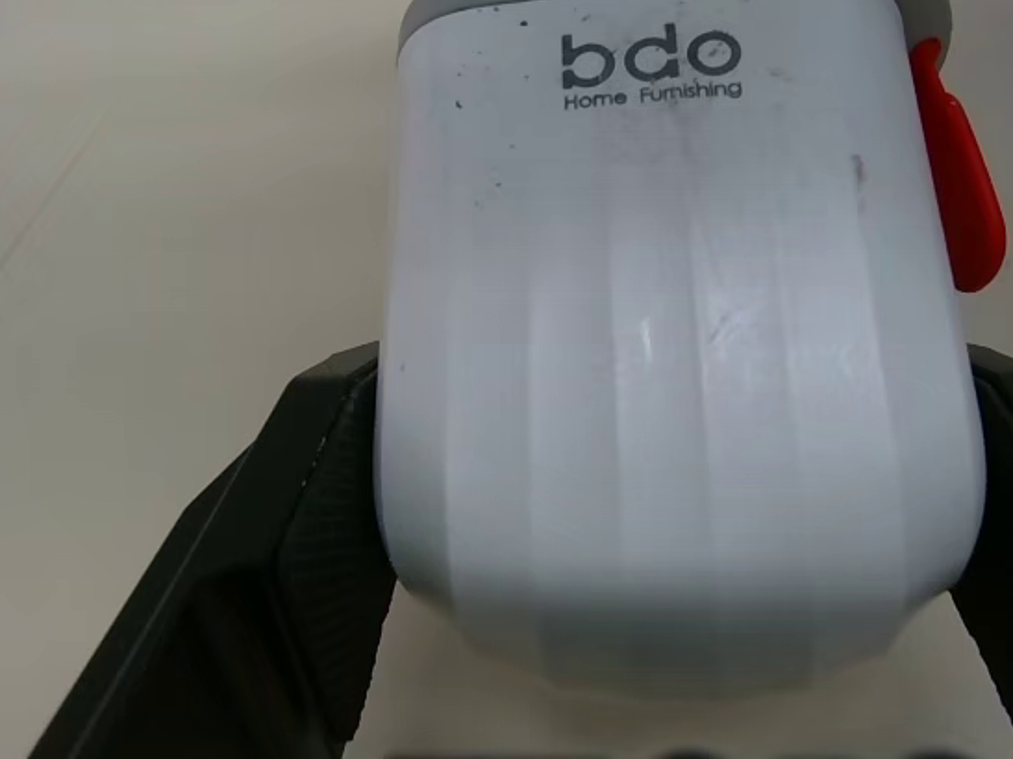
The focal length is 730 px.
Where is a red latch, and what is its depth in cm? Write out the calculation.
Position in the image: (971, 213)
Endpoints: (935, 41), (986, 286)
Size in pixels = sqrt((986 - 935)**2 + (286 - 41)**2) = 250 px
Real size ~ 3.2 cm
Distance from the camera = focal length * real size / size in pixels = 730 * 3.2 / 250 = 9.3 cm
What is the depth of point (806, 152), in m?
0.073
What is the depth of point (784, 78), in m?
0.077
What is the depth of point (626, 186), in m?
0.074
